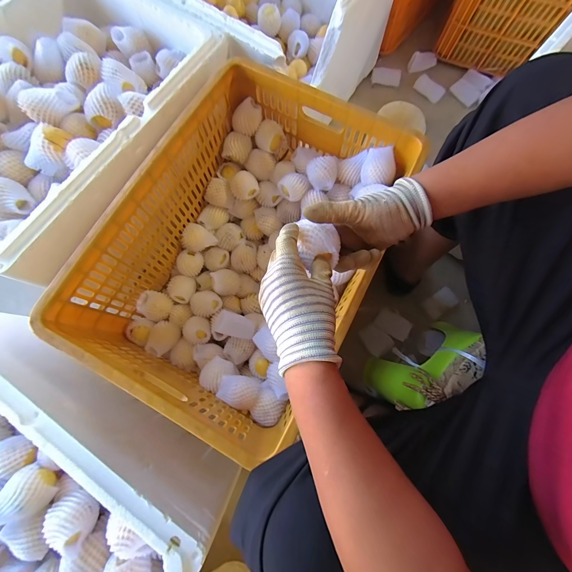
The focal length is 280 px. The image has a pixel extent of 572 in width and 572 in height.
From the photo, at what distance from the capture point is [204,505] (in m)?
0.421

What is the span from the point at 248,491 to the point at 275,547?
0.207 feet

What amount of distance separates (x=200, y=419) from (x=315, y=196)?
45.5 centimetres

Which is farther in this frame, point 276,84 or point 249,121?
point 249,121

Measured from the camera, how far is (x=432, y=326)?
26.87 inches

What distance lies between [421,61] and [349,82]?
233 millimetres

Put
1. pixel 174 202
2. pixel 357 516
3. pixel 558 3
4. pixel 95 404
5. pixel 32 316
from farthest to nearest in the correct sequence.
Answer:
pixel 558 3 > pixel 174 202 > pixel 95 404 > pixel 32 316 > pixel 357 516

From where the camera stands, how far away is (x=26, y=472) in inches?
16.11

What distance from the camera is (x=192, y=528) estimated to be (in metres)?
0.365

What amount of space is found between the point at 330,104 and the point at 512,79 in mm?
264

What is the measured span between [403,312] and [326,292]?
0.489 meters

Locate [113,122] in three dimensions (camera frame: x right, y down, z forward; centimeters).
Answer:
(-32.5, -30.8, 52.0)

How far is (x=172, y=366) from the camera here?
583 mm

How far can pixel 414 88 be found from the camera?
0.871 meters

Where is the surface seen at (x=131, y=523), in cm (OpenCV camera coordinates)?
(-19.7, 30.3, 35.2)

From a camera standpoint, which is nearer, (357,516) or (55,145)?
(357,516)

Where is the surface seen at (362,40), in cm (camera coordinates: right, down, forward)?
(23.0, -73.8, 83.1)

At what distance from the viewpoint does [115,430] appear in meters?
0.450

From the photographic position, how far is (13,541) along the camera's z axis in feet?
1.271

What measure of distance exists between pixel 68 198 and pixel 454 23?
1.103 m

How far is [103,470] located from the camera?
37.0 cm

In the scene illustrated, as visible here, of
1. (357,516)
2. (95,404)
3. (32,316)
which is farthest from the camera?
(95,404)

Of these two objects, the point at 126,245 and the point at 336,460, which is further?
the point at 126,245
